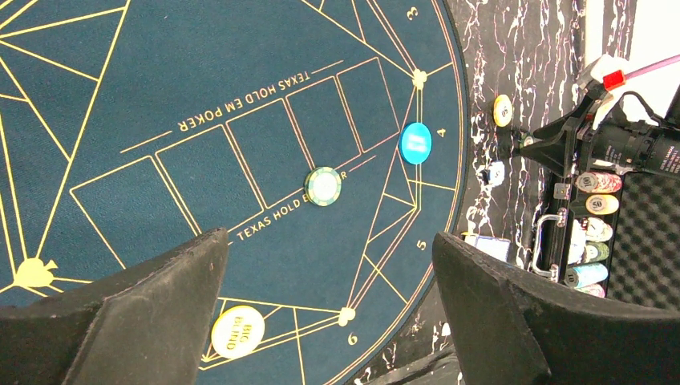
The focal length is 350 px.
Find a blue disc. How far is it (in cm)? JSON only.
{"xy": [416, 136], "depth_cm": 41.9}
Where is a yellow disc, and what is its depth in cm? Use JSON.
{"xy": [236, 334], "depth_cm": 32.7}
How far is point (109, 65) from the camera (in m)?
0.250
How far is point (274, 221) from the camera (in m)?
0.339
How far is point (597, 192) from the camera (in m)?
0.673
